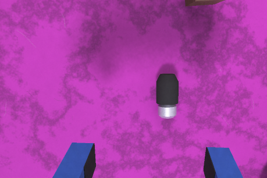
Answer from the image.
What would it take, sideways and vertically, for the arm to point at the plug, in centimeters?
1.4 cm to the right, then 0.9 cm up
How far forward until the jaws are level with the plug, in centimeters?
8.5 cm
